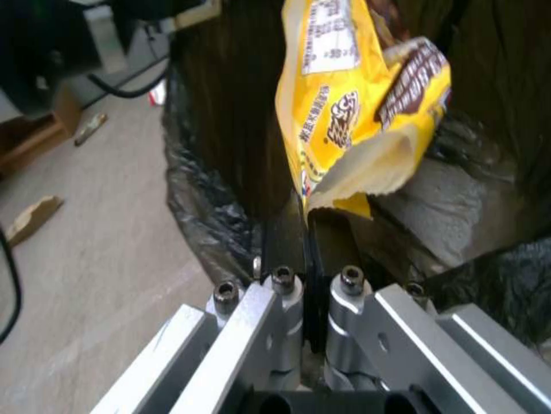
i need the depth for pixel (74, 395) 0.578 m
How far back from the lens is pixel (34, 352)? 0.686 m
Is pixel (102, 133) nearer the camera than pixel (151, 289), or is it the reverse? pixel (151, 289)
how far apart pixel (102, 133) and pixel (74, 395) 1.149 m
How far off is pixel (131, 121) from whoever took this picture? 1.395 m
